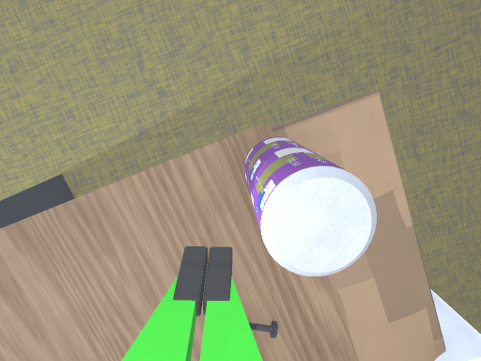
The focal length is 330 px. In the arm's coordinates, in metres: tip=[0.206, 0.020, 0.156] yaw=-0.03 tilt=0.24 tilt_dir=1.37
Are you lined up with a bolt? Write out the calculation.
Bolt: pixel (266, 328)
Going straight down, the gripper lands at: (217, 168)
Error right in the image ≈ 0.044 m
Error up in the image ≈ -0.147 m
Image right, in the arm's axes = (cos(yaw), sin(yaw)) = (cos(-0.03), sin(-0.03)) = (1.000, -0.030)
Image up, in the arm's axes = (-sin(yaw), cos(yaw)) = (0.030, 1.000)
Move = error right × image right + error up × image up = 0.044 × (1.000, -0.030) + (-0.147) × (0.030, 1.000) = (0.040, -0.148) m
New position = tip + move = (0.206, 0.020) + (0.040, -0.148) = (0.246, -0.128) m
Distance to move = √(0.040² + (-0.148)²) = 0.153 m
Lined up (within 0.02 m)? 0.153 ≥ 0.02, so no
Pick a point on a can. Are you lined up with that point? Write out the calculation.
Can: pixel (308, 208)
Going straight down, the gripper lands at: (217, 168)
Error right in the image ≈ 0.042 m
Error up in the image ≈ 0.009 m, ignoring height (the point only appears below the landing spot because of the viewpoint)
Image right, in the arm's axes = (cos(yaw), sin(yaw)) = (cos(-0.03), sin(-0.03)) = (1.000, -0.030)
Image up, in the arm's axes = (-sin(yaw), cos(yaw)) = (0.030, 1.000)
Move = error right × image right + error up × image up = 0.042 × (1.000, -0.030) + 0.009 × (0.030, 1.000) = (0.042, 0.008) m
New position = tip + move = (0.206, 0.020) + (0.042, 0.008) = (0.248, 0.028) m
Distance to move = √(0.042² + 0.008²) = 0.043 m
Lined up (within 0.02 m)? 0.043 ≥ 0.02, so no
